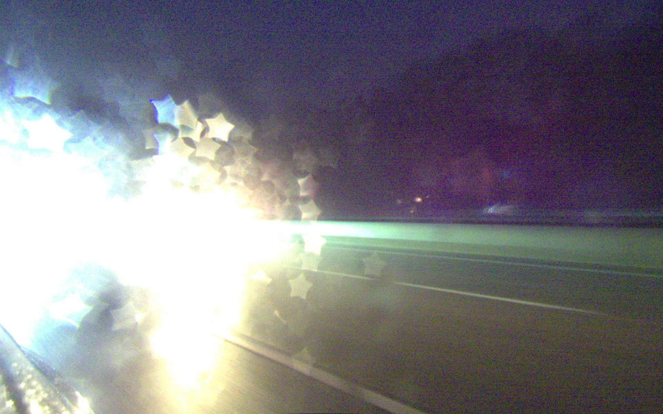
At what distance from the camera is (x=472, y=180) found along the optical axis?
42.9m

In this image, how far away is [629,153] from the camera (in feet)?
116

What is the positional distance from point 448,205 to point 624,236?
3159cm

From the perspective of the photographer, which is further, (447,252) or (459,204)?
(459,204)

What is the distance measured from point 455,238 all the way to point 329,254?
419cm

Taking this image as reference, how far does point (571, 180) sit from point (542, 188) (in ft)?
11.4

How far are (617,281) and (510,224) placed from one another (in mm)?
3837

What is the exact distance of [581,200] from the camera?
3169 cm

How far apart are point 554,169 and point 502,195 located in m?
5.33

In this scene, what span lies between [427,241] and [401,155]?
169 ft

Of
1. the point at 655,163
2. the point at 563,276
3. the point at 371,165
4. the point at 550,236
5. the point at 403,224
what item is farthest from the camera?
the point at 371,165

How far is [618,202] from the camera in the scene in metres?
28.8

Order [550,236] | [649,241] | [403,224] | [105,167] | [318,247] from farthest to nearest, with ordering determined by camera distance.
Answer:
[105,167], [318,247], [403,224], [550,236], [649,241]

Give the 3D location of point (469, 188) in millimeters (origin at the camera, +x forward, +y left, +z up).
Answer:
(41720, -17302, 1983)

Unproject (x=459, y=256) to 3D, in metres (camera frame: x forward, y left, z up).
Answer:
(10.98, -4.23, -1.56)

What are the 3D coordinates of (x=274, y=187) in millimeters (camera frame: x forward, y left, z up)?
(69556, 10470, 3582)

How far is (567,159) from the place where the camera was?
39.2 metres

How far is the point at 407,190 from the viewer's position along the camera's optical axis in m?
46.7

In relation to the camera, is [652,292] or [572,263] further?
[572,263]

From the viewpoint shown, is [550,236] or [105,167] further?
[105,167]

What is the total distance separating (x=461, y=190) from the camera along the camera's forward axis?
4053cm

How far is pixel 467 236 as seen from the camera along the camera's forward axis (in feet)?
36.2

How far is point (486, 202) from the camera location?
1436 inches
